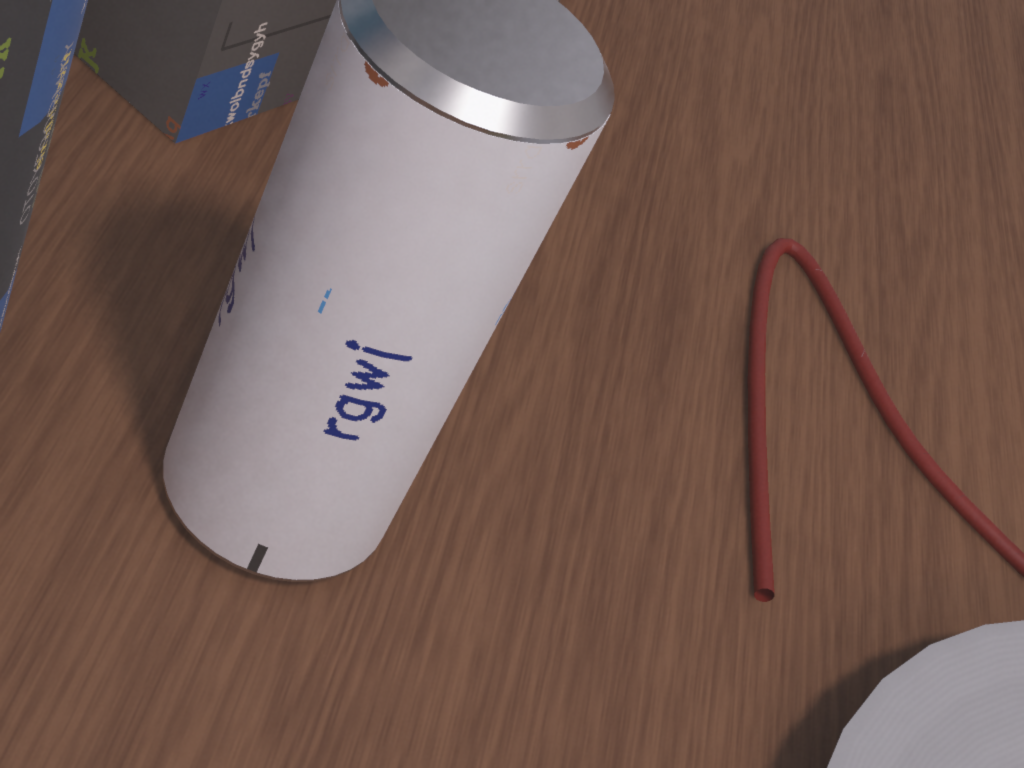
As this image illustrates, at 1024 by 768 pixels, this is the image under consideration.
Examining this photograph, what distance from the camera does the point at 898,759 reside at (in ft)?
1.210

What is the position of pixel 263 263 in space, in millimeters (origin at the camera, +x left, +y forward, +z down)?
(48, 310, -23)

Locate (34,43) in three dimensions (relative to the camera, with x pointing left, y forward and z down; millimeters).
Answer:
(68, 231, -49)

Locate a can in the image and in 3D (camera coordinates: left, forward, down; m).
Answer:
(378, 271), at (0.024, 0.294, -0.020)

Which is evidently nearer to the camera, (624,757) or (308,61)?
(624,757)

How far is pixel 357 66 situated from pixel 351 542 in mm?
116

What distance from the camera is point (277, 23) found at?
1.470ft

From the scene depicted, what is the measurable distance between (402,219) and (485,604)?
0.122 metres

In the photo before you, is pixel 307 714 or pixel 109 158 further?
pixel 109 158

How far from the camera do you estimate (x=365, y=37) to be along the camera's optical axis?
27.5 cm

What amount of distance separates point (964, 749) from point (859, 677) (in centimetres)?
3.4

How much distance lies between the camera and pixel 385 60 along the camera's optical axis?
27.3 centimetres

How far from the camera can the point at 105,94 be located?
0.454m

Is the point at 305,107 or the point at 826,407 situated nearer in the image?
the point at 305,107

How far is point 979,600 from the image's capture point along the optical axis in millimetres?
450

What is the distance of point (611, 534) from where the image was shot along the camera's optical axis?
41.0cm

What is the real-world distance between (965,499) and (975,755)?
0.341 ft

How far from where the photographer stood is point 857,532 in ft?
1.475
